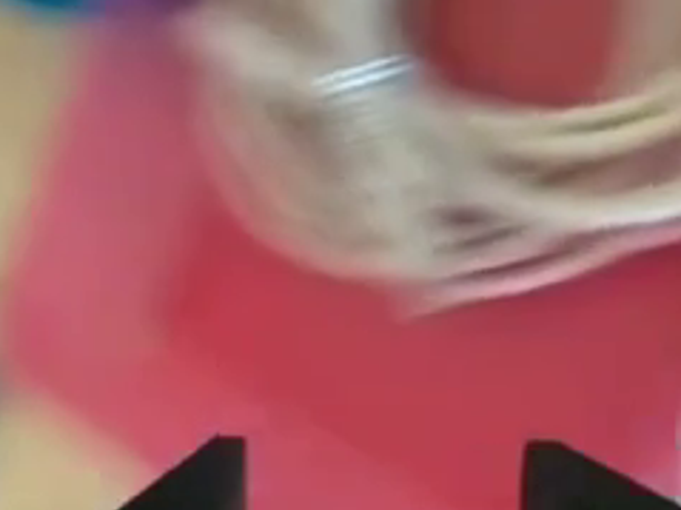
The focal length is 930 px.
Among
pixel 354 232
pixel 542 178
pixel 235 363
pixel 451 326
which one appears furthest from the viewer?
pixel 235 363

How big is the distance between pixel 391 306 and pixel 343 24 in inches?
3.36

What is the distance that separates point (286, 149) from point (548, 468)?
0.187 meters

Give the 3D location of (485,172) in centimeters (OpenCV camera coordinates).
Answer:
(3.7, -2.1, 24.4)

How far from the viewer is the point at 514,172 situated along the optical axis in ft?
0.782

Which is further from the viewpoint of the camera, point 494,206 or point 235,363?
point 235,363

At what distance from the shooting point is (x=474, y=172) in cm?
24.5

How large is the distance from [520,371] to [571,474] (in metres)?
0.180

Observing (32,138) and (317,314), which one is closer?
(317,314)

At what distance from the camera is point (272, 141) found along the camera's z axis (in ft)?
0.903

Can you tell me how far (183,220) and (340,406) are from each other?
0.278ft

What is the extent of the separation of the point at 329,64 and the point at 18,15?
0.146 meters

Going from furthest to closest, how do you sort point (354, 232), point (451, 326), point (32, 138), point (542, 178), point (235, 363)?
point (32, 138)
point (235, 363)
point (451, 326)
point (354, 232)
point (542, 178)

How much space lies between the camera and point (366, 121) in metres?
0.264

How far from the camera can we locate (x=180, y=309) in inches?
12.59

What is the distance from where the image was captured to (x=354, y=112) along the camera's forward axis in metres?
0.269

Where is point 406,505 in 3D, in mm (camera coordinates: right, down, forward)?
(20, 78, 285)

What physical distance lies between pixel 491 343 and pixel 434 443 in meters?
0.036

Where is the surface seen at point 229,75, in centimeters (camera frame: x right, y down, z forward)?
(-3.3, -5.3, 28.1)

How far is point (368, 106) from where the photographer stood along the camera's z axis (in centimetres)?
26.3

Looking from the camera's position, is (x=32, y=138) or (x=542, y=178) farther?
(x=32, y=138)

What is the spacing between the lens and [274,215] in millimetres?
272

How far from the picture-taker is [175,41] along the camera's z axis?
29.1 centimetres
